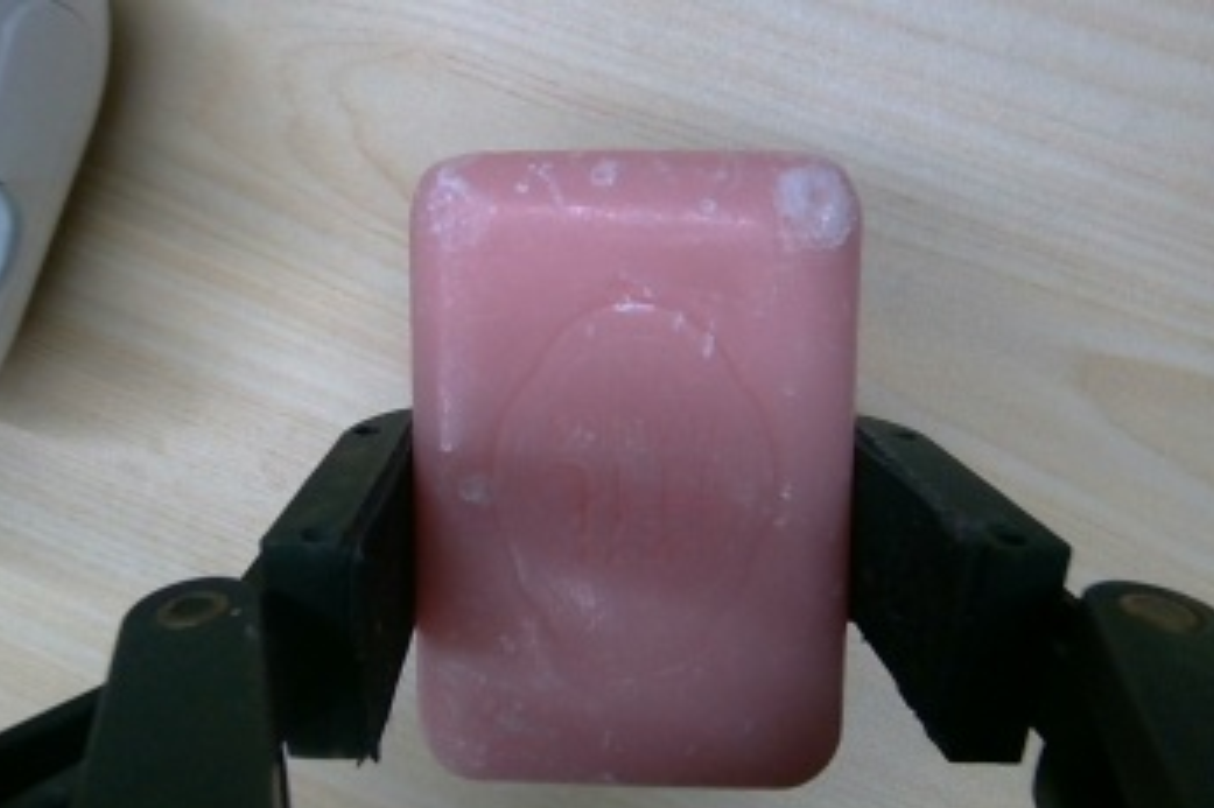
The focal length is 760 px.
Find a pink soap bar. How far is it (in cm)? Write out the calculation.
Pixel: (638, 278)
Edge pixels: (636, 155), (636, 781)
Size in pixels = 781 − 155 = 626 px
Real size ≈ 7.0 cm
Distance = focal length × real size ÷ size in pixels = 760 × 7.0 ÷ 626 = 8.5 cm
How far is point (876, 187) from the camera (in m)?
0.15
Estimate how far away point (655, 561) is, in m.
0.08
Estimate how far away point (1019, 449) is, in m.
0.15
